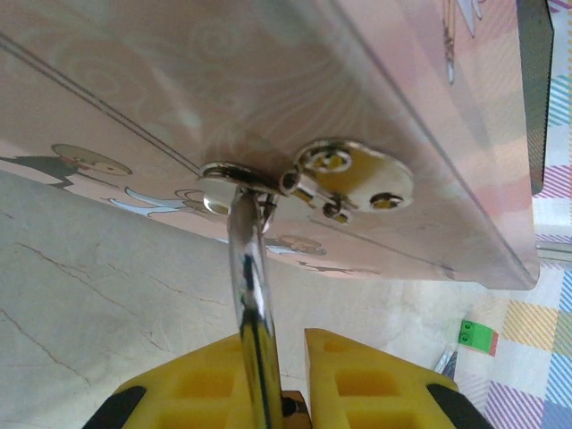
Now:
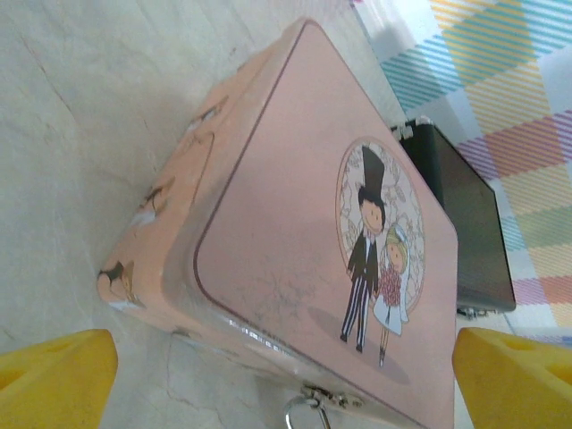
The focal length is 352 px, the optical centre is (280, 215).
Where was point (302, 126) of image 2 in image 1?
out of view
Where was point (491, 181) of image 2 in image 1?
[555, 14]
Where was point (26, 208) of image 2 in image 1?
out of view
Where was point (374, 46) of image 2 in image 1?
out of view
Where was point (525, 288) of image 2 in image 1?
[549, 177]
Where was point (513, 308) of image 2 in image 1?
[539, 191]
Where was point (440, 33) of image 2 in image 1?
out of view
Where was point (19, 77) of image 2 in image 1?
out of view
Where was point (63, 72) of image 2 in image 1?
out of view
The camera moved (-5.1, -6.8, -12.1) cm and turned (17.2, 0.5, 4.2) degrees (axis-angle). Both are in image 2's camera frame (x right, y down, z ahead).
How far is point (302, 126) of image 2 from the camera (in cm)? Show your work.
In image 1: out of view, so can't triangulate
Estimated depth ≈ 16.7 cm
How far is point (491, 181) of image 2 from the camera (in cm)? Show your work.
In image 1: (555, 14)
Lens distortion: small
With the camera's turn undone = (555, 14) rotated by (-17.2, -0.5, -4.2) degrees = (509, 121)
Disparity in y = 121 − 181 = -60 px
Pixels from centre = 121 − 215 = -94 px
Depth = (focal length × move down − pixels from centre × move ahead) / disparity = (352 × (-6.8) − (-94) × (-12.1)) / (-60) = (-2393.6 − 1137.4) / (-60) = -3531 / (-60) = 58.9 cm
